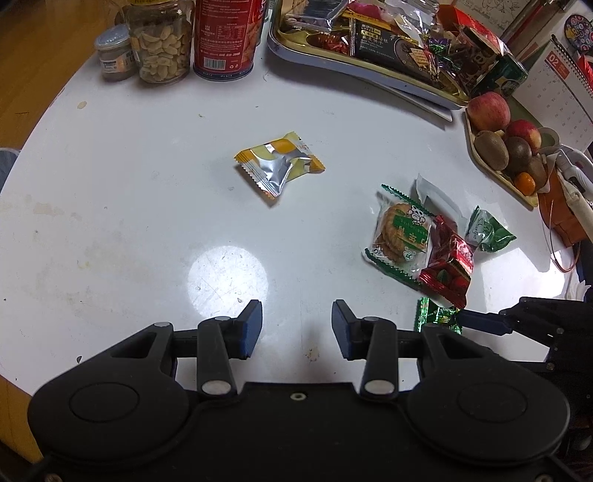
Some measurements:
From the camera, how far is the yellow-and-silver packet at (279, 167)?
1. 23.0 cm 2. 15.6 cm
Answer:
1. 23.0 cm
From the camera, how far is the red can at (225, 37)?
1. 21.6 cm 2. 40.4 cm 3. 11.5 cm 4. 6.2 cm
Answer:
1. 21.6 cm
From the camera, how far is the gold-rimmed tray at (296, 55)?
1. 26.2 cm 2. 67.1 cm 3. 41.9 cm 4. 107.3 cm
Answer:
1. 26.2 cm
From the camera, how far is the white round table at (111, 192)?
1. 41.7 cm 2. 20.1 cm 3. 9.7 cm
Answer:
2. 20.1 cm
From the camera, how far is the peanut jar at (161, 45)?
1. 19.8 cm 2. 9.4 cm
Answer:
1. 19.8 cm
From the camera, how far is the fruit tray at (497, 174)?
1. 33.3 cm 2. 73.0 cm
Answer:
1. 33.3 cm
